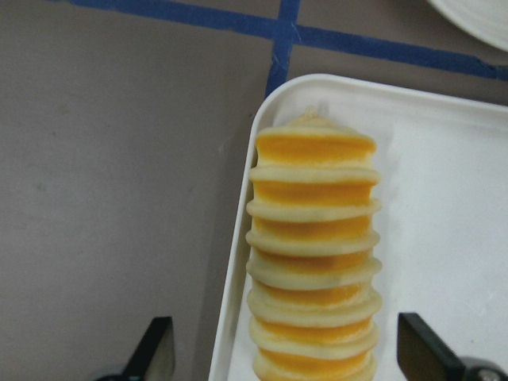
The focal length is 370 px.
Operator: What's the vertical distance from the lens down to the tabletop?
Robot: roughly 20.4 centimetres
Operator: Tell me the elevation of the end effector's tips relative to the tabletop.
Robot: roughly 5.5 centimetres
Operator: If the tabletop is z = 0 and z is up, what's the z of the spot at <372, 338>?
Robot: roughly 3.6 centimetres
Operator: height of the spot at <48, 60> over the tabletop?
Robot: roughly 0.0 centimetres
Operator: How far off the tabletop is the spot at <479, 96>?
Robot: roughly 0.0 centimetres
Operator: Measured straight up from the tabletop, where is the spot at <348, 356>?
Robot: roughly 4.6 centimetres
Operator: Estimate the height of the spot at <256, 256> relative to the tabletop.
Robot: roughly 3.0 centimetres
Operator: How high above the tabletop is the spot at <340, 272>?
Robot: roughly 4.3 centimetres
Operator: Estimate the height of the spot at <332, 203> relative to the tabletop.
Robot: roughly 4.2 centimetres
